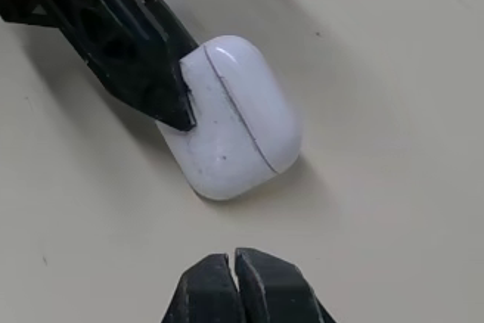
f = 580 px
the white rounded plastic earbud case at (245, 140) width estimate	0.045 m
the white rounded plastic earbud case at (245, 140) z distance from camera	0.202 m
